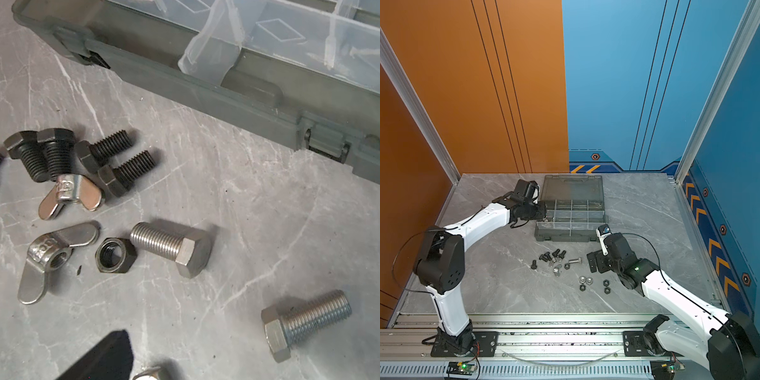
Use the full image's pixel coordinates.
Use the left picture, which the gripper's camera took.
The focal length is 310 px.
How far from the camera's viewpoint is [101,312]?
0.754ft

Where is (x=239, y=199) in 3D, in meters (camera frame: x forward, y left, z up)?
(0.216, -0.035, -0.006)

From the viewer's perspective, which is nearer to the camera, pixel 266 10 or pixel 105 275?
pixel 266 10

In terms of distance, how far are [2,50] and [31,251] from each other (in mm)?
186

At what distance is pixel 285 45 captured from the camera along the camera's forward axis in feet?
0.687

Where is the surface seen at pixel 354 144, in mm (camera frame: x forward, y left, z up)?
(152, -88, 23)

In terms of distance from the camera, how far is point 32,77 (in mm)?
311

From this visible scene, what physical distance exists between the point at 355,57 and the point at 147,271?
0.624 ft

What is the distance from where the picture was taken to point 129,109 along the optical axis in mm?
268

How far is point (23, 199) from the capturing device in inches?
10.88

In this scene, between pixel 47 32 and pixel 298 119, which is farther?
pixel 47 32

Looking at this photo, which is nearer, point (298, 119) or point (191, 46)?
point (298, 119)

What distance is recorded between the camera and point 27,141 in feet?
0.872

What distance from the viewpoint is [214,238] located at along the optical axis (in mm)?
216

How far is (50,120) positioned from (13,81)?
0.186 ft

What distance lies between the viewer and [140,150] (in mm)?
254

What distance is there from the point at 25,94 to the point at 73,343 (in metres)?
0.192
